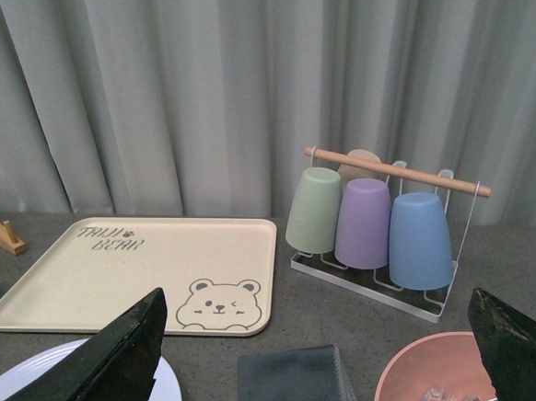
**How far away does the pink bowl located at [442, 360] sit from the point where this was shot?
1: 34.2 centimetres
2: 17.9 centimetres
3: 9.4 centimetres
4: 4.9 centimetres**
1

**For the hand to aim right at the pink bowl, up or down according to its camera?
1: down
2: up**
1

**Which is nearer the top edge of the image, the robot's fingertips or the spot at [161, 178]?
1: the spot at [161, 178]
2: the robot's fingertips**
1

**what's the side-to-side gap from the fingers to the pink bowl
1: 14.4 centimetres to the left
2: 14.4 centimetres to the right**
2

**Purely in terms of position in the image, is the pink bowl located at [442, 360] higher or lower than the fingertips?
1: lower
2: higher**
1

